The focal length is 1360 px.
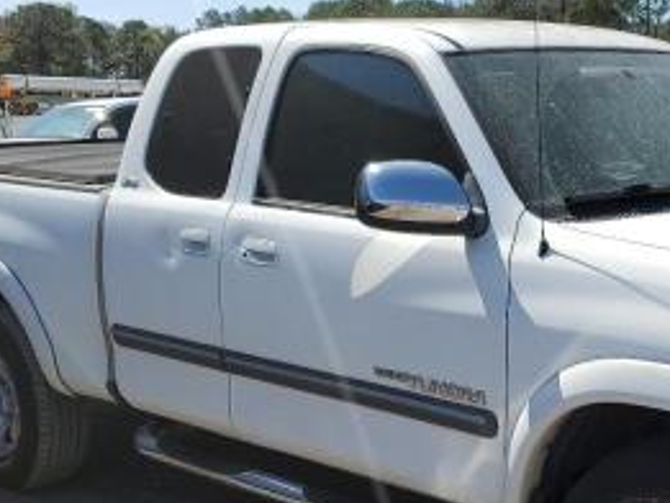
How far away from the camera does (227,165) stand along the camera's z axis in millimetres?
4940

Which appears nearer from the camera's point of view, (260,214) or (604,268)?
(604,268)

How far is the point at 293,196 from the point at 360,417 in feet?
2.71

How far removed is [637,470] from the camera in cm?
353

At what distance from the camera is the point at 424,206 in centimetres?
388

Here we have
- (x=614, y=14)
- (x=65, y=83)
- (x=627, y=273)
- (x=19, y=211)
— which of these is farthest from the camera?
(x=65, y=83)

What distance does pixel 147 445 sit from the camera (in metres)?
5.28

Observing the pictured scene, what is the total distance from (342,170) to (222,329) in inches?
28.4

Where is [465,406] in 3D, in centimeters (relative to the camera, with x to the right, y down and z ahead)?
(38, 45, 395)

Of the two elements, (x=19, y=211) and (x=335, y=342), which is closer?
(x=335, y=342)

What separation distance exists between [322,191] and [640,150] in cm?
106

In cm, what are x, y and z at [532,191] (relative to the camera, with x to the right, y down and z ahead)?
(57, -18, 395)

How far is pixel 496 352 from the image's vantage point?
12.6 ft

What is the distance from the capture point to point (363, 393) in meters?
4.27

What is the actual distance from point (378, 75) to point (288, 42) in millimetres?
504

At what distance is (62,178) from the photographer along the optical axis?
5790mm

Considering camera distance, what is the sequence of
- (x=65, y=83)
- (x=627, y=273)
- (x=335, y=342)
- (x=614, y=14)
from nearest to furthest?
(x=627, y=273)
(x=335, y=342)
(x=614, y=14)
(x=65, y=83)

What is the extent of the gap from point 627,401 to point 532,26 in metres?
1.79

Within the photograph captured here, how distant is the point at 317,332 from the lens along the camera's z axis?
4.41m

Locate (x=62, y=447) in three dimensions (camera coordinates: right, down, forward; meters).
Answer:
(-1.17, 0.86, 6.05)

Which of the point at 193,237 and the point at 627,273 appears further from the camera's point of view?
the point at 193,237

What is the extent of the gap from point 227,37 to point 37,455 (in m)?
2.08

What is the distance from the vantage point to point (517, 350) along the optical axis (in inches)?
149
